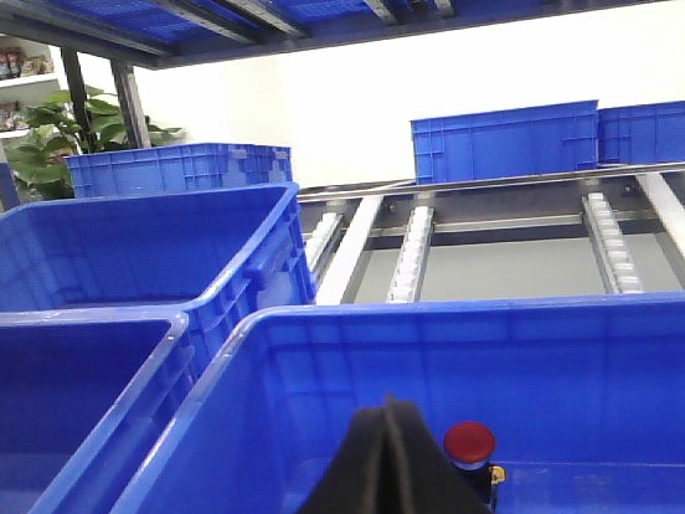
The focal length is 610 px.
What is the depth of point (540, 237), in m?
1.114
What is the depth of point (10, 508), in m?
0.575
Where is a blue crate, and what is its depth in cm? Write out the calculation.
Location: (544, 139)
Opposite edges: (415, 154), (596, 134)
Size in pixels = √((596 − 415)² + (154 − 134)²) = 182 px
Real size ≈ 42.8 cm
Depth = focal length × real size / size in pixels = 610 × 42.8 / 182 = 143.5 cm
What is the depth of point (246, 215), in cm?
83.7
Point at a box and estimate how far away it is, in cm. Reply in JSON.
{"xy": [171, 168], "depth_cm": 166.3}
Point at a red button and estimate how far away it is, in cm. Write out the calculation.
Location: (469, 441)
Opposite edges: (444, 443), (495, 443)
Size in pixels = 495 − 444 = 51 px
Real size ≈ 3.8 cm
Depth = focal length × real size / size in pixels = 610 × 3.8 / 51 = 45.5 cm
